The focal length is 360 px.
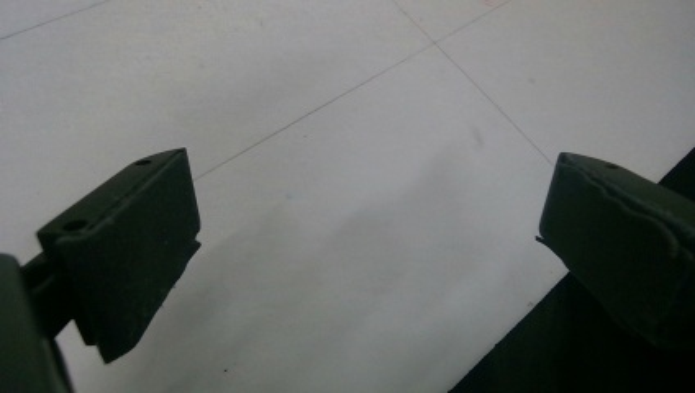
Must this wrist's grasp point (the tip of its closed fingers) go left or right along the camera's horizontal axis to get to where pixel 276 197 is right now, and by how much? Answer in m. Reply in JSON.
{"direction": "left", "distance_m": 0.031}

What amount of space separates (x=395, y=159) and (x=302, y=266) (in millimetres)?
55

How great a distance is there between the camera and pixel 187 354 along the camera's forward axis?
108mm

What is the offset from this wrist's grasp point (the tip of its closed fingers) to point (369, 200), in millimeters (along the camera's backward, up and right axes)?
(-26, -6, 3)

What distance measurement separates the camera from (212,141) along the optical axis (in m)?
0.134

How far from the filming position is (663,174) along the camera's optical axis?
0.506 feet

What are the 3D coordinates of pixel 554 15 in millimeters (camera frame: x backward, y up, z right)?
(-181, 93, 106)

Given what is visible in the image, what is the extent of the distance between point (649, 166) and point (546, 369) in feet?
0.341

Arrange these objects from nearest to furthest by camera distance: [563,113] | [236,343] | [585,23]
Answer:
1. [236,343]
2. [563,113]
3. [585,23]

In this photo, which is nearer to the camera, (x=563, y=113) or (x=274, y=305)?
(x=274, y=305)

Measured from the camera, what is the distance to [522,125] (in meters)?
0.154

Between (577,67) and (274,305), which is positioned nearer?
(274,305)

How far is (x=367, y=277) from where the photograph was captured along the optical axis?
12.3 centimetres

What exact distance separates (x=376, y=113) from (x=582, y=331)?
4.35 inches

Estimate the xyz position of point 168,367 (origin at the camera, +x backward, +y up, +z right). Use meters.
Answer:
(-0.106, -0.051, -0.054)

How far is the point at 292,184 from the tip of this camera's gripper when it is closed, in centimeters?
3.5

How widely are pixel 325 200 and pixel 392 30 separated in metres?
0.090

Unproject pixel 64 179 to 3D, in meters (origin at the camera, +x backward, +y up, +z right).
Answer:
(-0.123, 0.006, -0.099)

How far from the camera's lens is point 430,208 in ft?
0.443

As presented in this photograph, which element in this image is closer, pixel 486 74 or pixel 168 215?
pixel 168 215

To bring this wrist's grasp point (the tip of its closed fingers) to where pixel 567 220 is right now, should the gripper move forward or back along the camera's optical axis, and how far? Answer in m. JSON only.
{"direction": "back", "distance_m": 0.028}

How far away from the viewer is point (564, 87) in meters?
0.165

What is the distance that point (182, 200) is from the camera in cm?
8.1

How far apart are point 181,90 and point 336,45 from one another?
68 mm

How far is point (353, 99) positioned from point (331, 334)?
0.092m

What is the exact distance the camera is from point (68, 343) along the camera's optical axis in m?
0.100

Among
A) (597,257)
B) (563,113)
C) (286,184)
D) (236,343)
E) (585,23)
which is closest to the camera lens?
(597,257)
